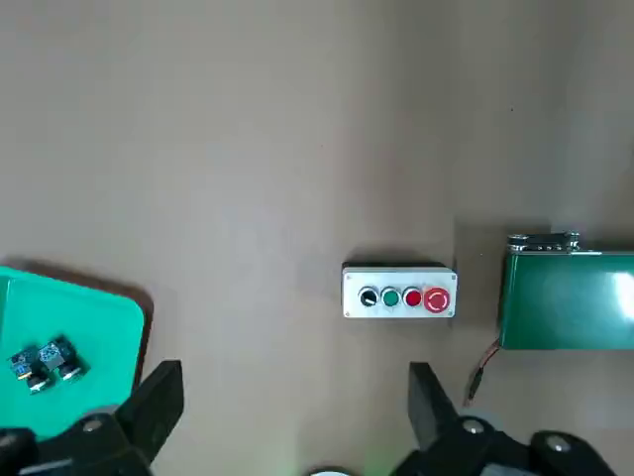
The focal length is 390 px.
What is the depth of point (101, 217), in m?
0.626
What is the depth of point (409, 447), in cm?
70.5
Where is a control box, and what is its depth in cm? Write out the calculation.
Pixel: (374, 292)
Edges: (342, 292), (456, 292)
Span in pixels = 456 - 342 = 114 px
True span: about 17.1 cm
Distance from the camera = focal length * true span / span in pixels = 390 * 17.1 / 114 = 58.5 cm
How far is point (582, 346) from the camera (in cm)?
59.7
